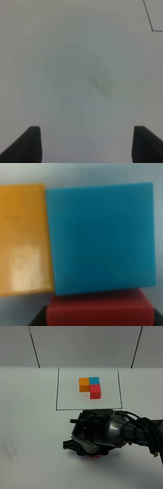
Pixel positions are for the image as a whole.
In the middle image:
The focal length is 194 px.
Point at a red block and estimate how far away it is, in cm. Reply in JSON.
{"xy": [100, 322], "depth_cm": 8.7}
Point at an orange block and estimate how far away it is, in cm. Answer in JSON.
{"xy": [4, 239], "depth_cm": 8.5}
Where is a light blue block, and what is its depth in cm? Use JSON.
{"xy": [101, 237], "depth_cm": 8.3}
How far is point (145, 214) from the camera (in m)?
0.083
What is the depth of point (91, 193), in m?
0.081
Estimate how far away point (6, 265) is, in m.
0.086
